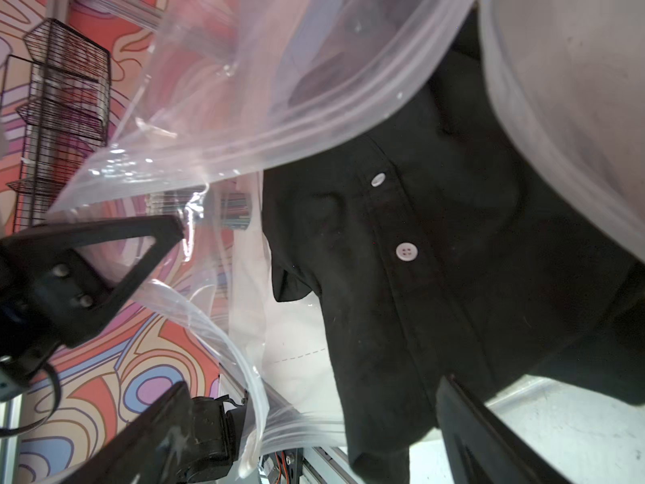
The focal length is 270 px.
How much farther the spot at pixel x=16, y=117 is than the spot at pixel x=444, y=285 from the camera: 14 inches.
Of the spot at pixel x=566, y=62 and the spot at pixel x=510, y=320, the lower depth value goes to the spot at pixel x=510, y=320.
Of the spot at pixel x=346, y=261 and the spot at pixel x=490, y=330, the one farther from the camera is the spot at pixel x=346, y=261.
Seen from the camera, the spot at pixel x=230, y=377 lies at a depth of 24 inches.
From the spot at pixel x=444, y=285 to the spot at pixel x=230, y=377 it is 23 inches.
